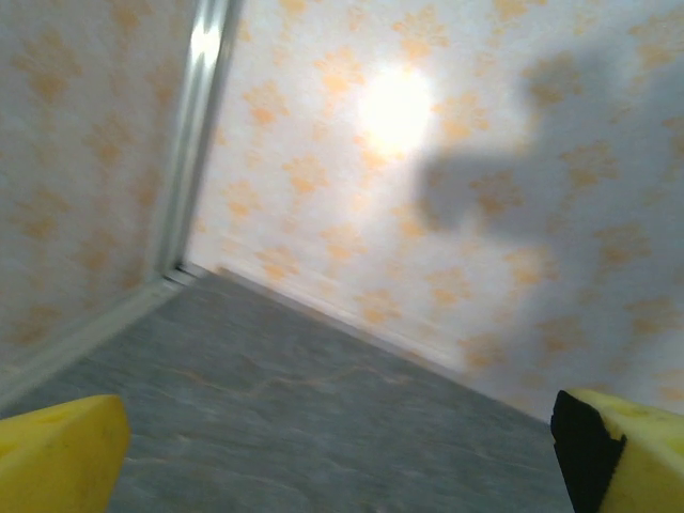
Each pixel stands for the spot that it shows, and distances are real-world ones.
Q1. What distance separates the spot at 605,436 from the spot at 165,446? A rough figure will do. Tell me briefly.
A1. Close to 0.32 m.

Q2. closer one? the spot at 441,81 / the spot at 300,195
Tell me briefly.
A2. The spot at 441,81 is in front.

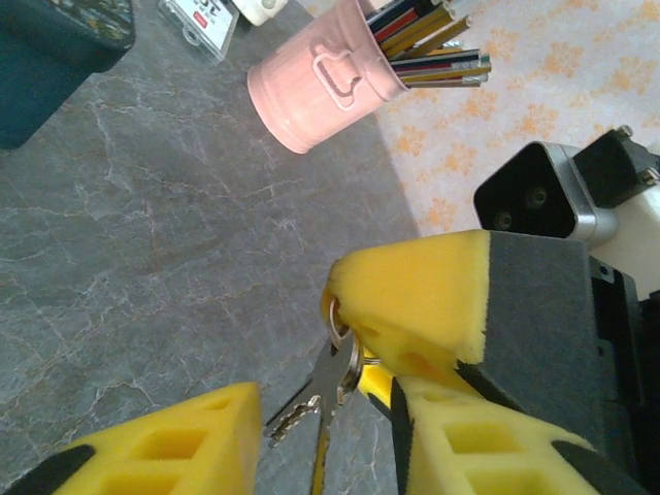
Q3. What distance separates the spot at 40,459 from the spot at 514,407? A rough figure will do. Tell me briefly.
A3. Close to 0.15 m.

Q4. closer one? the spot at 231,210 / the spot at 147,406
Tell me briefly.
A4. The spot at 147,406 is in front.

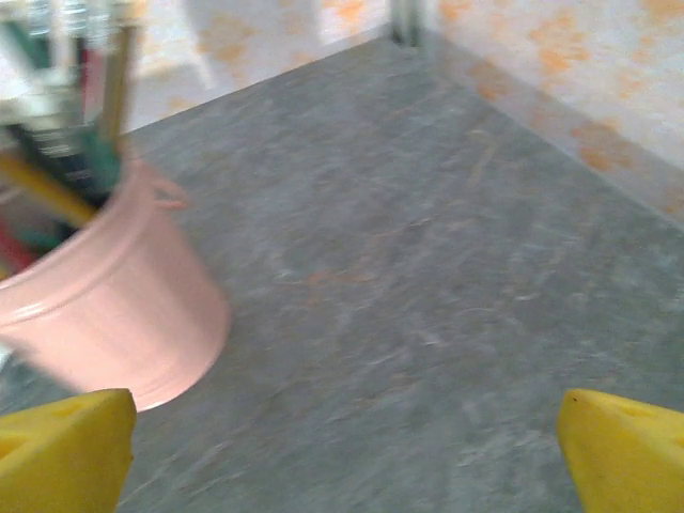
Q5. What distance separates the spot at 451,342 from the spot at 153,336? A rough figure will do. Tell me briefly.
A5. Close to 0.15 m.

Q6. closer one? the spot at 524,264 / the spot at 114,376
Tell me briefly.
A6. The spot at 114,376 is in front.

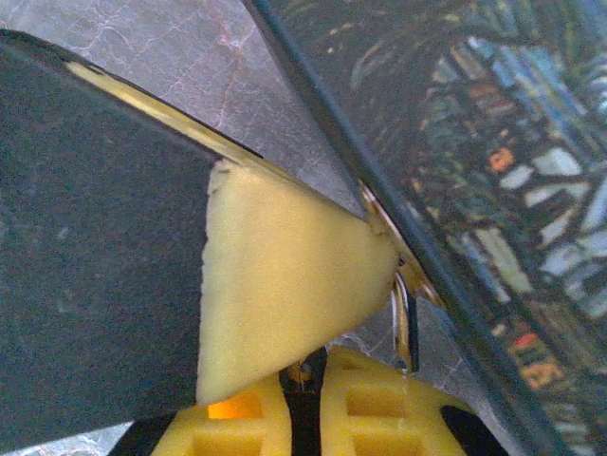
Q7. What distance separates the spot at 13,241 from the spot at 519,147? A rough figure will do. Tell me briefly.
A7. Close to 0.06 m.

